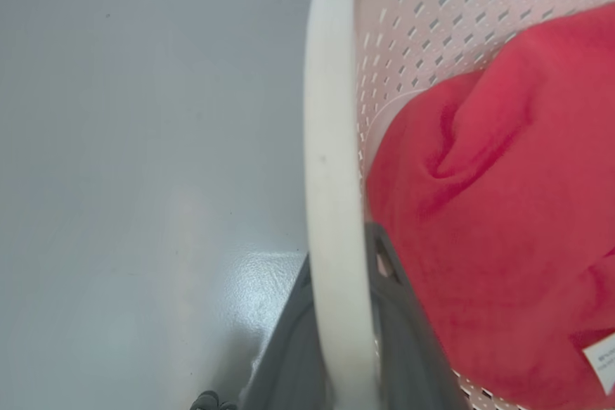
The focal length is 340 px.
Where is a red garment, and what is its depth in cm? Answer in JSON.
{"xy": [562, 207], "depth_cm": 13.5}
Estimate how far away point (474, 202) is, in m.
0.14
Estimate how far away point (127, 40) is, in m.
0.32
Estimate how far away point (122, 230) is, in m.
0.30
